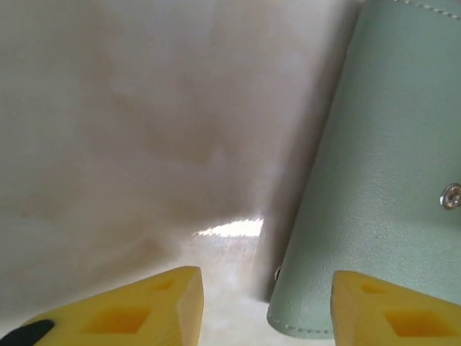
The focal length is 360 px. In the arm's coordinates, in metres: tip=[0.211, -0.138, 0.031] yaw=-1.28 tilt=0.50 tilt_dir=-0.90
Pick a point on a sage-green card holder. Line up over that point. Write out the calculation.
Sage-green card holder: pixel (446, 88)
Where the gripper would land: (237, 248)
Gap right in the picture: about 0.056 m
Gap up in the picture: about 0.049 m
Picture right, in the arm's axes = (cos(yaw), sin(yaw)) = (cos(-1.28), sin(-1.28)) = (0.287, -0.958)
Picture up, in the arm's axes = (-sin(yaw), cos(yaw)) = (0.958, 0.287)
Move = gap right * picture right + gap up * picture up = 0.056 * (0.287, -0.958) + 0.049 * (0.958, 0.287) = (0.063, -0.040) m
Target = tip + move = (0.211, -0.138) + (0.063, -0.040) = (0.274, -0.178) m
Distance to move = sqrt(0.063^2 + (-0.040)^2) = 0.075 m
Lined up to begin with (within 0.02 m)? 0.075 >= 0.02, so no
